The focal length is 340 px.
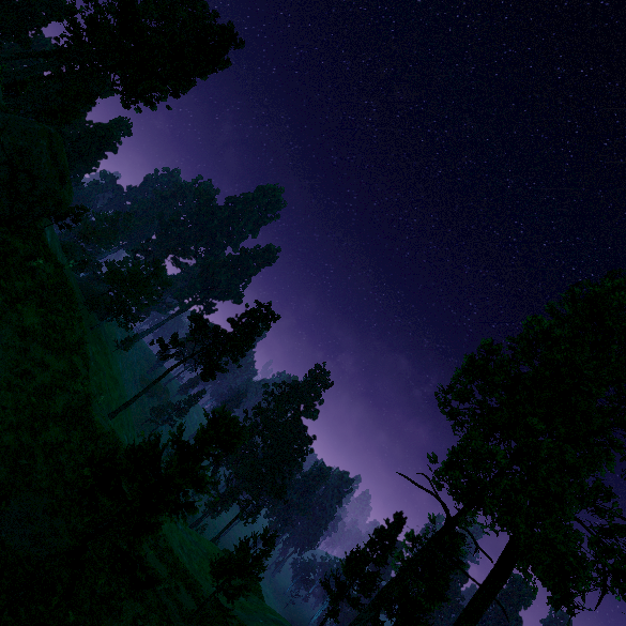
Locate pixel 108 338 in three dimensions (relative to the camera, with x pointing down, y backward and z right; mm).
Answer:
(5547, -74985, -44329)

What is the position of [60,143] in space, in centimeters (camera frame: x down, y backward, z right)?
(-645, -1317, -963)

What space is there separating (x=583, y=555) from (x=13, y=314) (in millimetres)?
25677

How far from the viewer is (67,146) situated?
225 feet

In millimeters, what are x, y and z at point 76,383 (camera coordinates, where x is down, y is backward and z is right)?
(3497, -17172, -11723)

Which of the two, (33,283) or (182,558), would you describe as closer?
(33,283)

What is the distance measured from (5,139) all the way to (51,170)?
1.43 meters

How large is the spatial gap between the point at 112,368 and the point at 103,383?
1057 cm

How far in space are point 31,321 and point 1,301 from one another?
169cm

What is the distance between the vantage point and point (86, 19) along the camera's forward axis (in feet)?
104

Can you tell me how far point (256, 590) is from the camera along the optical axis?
44697 mm

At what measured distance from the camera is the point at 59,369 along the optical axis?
15.8 m

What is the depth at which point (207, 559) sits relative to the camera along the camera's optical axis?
39696 millimetres

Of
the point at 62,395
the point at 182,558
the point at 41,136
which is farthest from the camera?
the point at 182,558

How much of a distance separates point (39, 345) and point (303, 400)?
2539 inches

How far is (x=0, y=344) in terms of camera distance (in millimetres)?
12473

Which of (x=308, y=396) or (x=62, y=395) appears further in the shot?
(x=308, y=396)

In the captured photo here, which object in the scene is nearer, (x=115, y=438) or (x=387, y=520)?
(x=115, y=438)

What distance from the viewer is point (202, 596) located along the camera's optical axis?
1011 inches

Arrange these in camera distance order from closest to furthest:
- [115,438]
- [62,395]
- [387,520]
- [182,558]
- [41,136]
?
[41,136], [62,395], [115,438], [182,558], [387,520]

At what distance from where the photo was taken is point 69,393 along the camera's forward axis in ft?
53.9

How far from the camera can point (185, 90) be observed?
39492 millimetres

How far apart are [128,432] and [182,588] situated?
37.2 m
